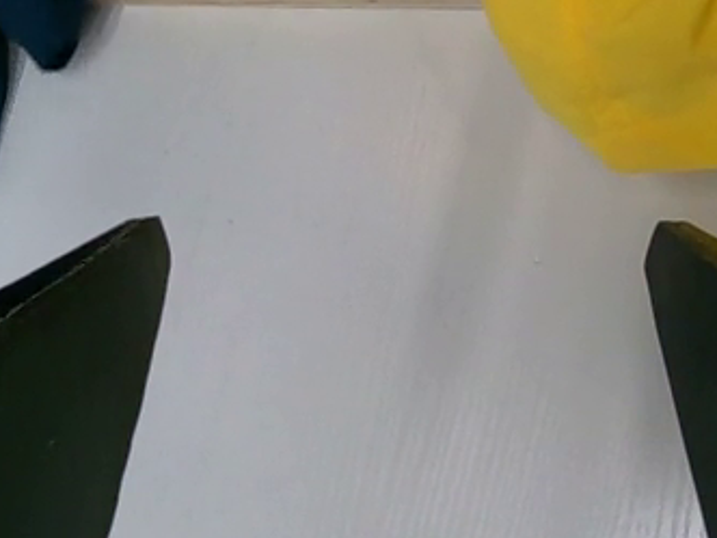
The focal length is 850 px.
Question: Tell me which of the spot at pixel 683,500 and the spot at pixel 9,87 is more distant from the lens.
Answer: spot at pixel 9,87

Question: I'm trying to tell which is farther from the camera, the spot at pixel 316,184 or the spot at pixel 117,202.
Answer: spot at pixel 117,202

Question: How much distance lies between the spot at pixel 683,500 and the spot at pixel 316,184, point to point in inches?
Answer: 8.6

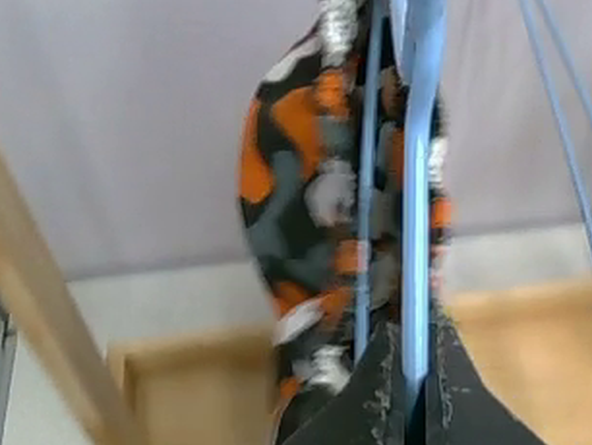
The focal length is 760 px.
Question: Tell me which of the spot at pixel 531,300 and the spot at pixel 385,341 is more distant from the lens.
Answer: spot at pixel 531,300

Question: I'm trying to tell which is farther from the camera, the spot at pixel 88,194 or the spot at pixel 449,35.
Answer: spot at pixel 88,194

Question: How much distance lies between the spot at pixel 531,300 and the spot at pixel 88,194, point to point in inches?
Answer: 17.4

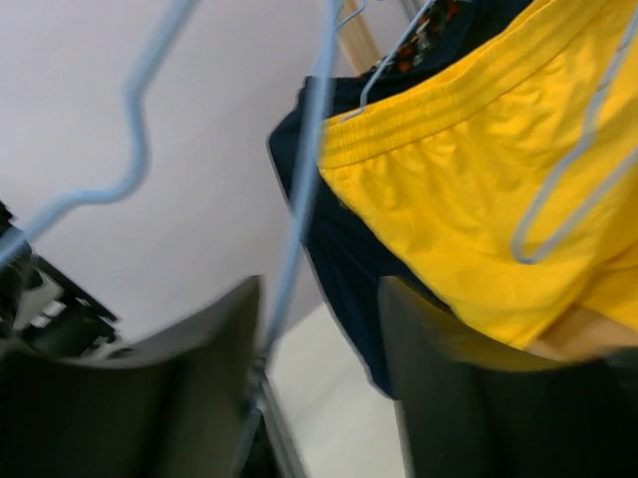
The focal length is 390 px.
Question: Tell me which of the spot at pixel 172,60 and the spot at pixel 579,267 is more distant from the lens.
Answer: spot at pixel 172,60

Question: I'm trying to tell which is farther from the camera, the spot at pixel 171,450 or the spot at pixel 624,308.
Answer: spot at pixel 624,308

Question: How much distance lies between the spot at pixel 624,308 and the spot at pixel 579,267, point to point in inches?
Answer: 4.5

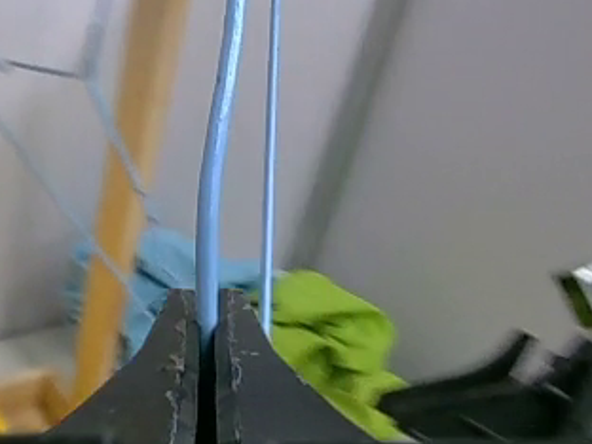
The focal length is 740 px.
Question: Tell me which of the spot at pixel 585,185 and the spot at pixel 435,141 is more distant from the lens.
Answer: spot at pixel 435,141

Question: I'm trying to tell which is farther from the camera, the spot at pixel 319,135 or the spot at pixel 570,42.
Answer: spot at pixel 319,135

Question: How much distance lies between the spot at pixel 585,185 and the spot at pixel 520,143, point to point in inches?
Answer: 3.7

